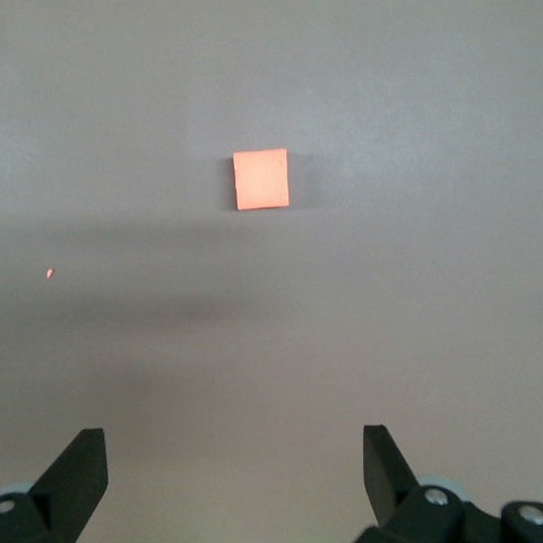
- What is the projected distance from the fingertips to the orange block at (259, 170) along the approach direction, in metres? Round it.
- 0.34 m
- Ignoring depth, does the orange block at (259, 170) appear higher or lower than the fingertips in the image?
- higher
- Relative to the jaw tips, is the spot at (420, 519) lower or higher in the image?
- lower
